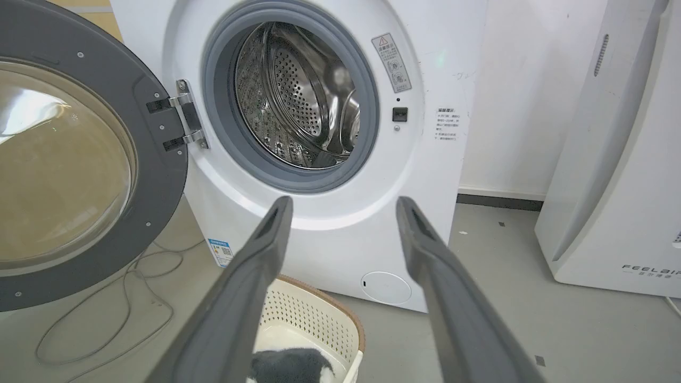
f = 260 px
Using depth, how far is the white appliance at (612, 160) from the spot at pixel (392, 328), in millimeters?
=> 564 millimeters
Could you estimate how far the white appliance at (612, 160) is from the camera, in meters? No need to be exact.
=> 0.48 meters
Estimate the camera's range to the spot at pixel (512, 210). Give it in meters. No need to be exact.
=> 0.91 meters
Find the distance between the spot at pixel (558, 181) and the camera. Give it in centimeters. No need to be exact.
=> 66 centimeters
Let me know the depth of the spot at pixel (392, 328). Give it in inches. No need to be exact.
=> 24 inches
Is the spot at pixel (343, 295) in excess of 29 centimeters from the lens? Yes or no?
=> yes
